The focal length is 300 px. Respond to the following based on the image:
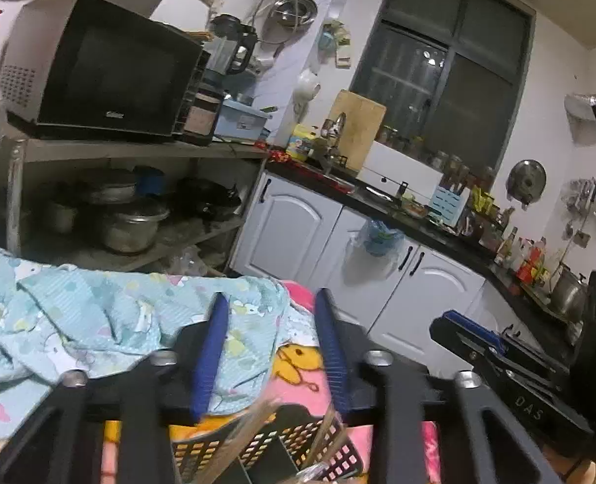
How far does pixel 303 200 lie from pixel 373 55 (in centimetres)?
129.5

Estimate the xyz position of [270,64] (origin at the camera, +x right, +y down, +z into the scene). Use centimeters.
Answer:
(-11.5, -86.3, 128.7)

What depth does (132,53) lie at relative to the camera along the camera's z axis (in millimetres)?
458

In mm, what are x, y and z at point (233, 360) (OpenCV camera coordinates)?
(-96, 183, 433)

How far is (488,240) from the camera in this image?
162.5 cm

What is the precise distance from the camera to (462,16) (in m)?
1.53

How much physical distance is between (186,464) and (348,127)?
187.4 centimetres

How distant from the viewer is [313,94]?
1.64m

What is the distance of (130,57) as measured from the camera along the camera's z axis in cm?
46.2

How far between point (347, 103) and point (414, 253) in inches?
40.45

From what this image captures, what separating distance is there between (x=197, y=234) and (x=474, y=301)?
1.34 m

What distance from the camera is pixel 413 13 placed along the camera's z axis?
1.63m

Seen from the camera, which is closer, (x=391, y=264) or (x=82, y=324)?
(x=82, y=324)

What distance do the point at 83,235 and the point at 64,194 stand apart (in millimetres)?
142

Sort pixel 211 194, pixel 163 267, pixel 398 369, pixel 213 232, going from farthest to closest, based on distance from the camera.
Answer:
pixel 211 194, pixel 213 232, pixel 163 267, pixel 398 369

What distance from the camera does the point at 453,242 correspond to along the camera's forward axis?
1468mm

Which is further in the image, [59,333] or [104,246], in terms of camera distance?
[104,246]

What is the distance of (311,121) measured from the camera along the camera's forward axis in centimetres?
187.2

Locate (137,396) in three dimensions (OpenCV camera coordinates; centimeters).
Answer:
(-3.7, 3.8, 5.8)

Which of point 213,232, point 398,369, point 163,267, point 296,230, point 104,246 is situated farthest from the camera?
point 296,230

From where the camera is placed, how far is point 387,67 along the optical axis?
1833 millimetres

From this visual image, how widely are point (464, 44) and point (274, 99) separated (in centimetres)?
147.5

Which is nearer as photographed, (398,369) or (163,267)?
(398,369)
